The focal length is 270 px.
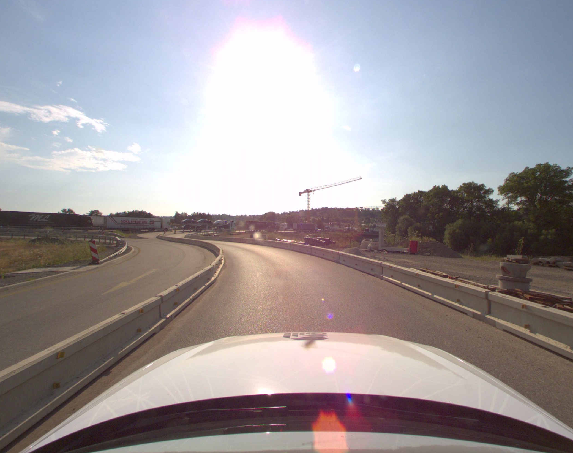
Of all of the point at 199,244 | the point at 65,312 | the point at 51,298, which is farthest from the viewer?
the point at 199,244

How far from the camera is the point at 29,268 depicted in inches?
529

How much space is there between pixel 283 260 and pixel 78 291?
8.03 metres

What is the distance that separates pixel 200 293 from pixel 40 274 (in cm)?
835

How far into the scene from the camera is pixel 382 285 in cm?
707

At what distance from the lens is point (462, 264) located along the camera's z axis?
11.8 m

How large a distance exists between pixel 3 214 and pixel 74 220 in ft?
37.5

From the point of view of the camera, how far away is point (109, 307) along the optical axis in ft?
19.4

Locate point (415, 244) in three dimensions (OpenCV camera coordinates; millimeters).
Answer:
(9769, 1293, 19510)

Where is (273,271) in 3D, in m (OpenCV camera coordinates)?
(-0.45, 1.69, 10.18)

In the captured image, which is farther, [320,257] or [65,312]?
[320,257]

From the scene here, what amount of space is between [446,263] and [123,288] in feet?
42.7

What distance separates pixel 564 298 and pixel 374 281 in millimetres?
4062

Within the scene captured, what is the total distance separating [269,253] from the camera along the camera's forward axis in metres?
17.9

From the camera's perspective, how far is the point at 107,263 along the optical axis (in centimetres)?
1436

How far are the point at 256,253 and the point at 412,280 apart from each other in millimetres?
13015

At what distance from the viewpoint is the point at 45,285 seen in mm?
8663

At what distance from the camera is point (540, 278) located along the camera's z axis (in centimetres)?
822

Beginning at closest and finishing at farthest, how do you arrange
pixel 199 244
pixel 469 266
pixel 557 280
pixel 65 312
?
pixel 65 312, pixel 557 280, pixel 469 266, pixel 199 244

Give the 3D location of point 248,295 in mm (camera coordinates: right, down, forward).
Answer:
(-910, 1665, 6607)

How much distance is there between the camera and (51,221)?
6469 centimetres

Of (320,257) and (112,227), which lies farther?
(112,227)

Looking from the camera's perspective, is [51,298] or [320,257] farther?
[320,257]
